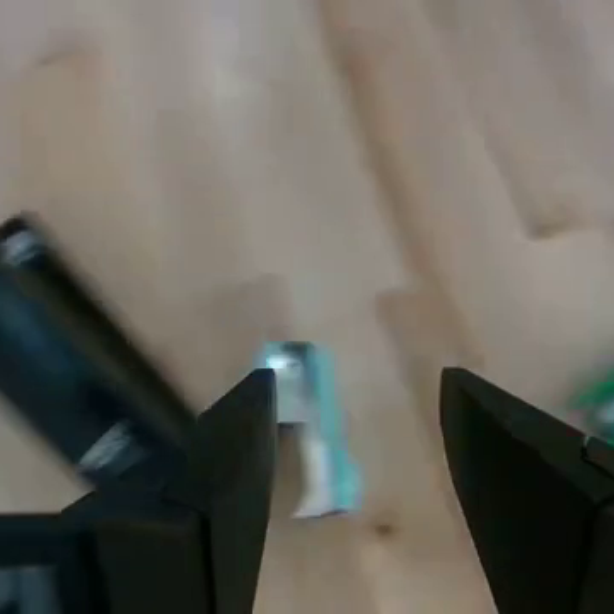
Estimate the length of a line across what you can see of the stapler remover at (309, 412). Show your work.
True size ≈ 5.1 cm
Edges: (294, 341), (331, 513)
Size in the image = √((331 - 294)² + (513 - 341)²) = 176 px
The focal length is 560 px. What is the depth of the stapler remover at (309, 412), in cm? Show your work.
Depth = focal length · true size / size in the image = 560 · 5.1 / 176 = 16.2 cm
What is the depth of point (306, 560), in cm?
17.2
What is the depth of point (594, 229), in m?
0.184
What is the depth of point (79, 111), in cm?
22.7
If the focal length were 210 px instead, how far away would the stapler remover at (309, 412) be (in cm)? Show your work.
Depth = focal length · true size / size in the image = 210 · 5.1 / 176 = 6.1 cm
